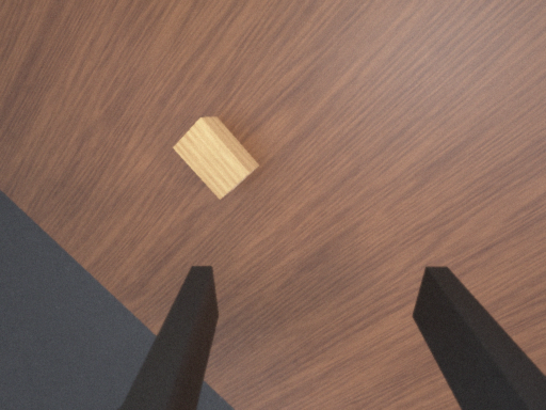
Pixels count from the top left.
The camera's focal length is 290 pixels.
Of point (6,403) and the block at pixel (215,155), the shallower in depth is the block at pixel (215,155).
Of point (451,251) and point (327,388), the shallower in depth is point (451,251).
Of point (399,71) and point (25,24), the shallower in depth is point (399,71).
